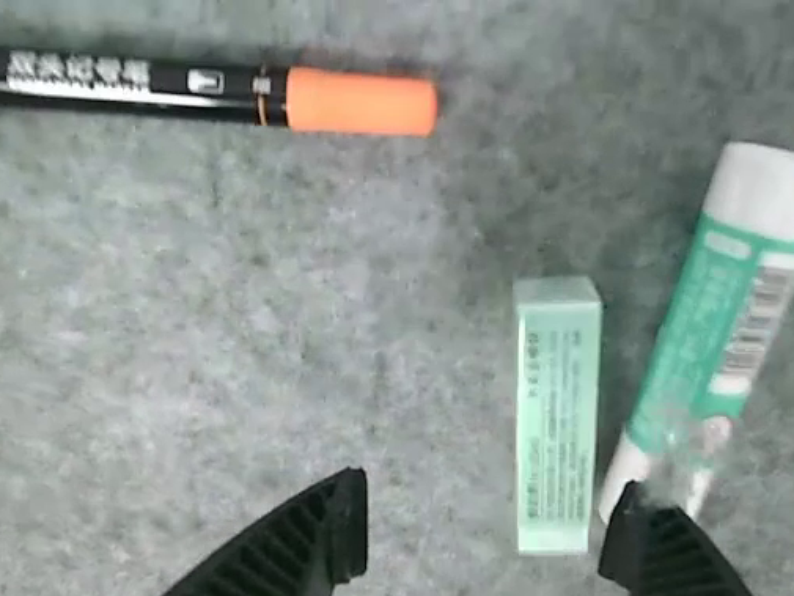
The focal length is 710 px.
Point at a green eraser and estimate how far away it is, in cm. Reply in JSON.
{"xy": [557, 412], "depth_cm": 14.7}
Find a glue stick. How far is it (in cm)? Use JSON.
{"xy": [717, 313], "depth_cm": 13.5}
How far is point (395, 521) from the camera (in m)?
0.18
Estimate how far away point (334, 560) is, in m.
0.12
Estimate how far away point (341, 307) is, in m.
0.16
